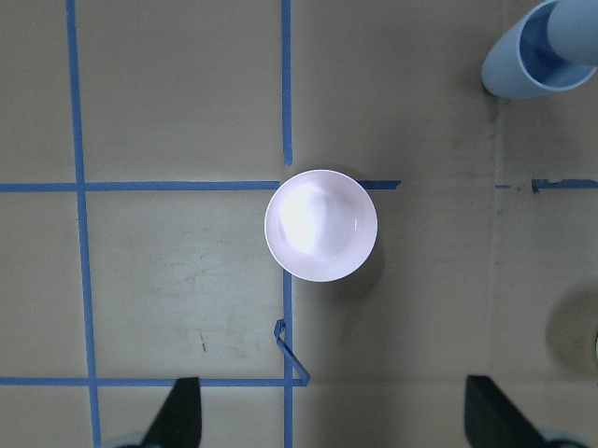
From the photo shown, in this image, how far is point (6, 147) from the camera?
0.49 m

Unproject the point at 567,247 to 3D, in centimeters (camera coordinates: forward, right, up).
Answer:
(49.8, 30.6, -2.8)

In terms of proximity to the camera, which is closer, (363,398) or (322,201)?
(322,201)

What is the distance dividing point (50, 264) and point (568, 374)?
0.63 m

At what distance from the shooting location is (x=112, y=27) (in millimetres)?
476

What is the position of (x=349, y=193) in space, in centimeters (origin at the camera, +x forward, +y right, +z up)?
(46.7, 5.1, 3.2)

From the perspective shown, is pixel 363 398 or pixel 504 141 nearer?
pixel 504 141

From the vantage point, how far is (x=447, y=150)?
487 mm

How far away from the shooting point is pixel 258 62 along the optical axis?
1.570 ft

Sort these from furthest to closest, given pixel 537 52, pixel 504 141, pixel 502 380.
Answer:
pixel 502 380 > pixel 504 141 > pixel 537 52

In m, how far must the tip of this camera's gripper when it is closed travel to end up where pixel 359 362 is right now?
0.38

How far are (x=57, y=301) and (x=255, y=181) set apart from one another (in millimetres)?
278

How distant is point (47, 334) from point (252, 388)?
257mm

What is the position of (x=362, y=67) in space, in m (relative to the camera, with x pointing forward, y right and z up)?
(0.478, 0.065, 0.172)

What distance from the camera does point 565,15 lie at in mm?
349

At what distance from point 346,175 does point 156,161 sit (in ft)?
0.71

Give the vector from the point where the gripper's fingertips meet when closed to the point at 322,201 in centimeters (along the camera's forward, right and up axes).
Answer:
(33.1, 1.1, 8.4)

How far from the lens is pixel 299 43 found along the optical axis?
18.72 inches

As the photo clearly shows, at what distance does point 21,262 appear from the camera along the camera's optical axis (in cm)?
51.0

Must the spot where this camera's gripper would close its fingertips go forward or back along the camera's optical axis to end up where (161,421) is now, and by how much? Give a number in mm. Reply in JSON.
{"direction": "back", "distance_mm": 45}

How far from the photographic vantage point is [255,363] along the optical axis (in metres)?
0.52

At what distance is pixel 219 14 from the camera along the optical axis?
0.47 meters

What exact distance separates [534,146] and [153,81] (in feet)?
1.42

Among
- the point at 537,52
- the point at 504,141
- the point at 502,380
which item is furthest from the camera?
the point at 502,380

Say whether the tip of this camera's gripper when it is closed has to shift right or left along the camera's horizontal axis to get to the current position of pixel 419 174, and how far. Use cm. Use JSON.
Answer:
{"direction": "right", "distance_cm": 12.0}

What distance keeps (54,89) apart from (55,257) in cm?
19.3
